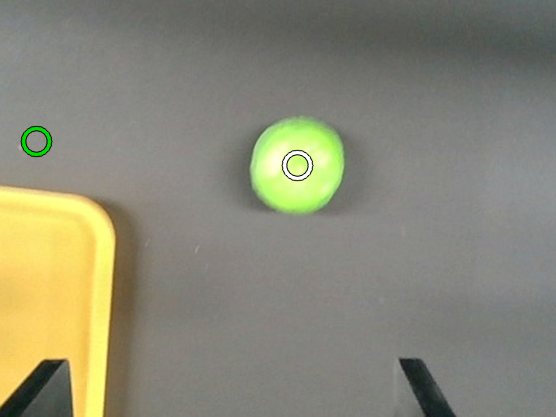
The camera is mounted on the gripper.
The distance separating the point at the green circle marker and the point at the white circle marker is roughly 0.227 meters.
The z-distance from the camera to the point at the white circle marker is 0.389 meters.
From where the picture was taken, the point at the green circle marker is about 0.451 meters away.
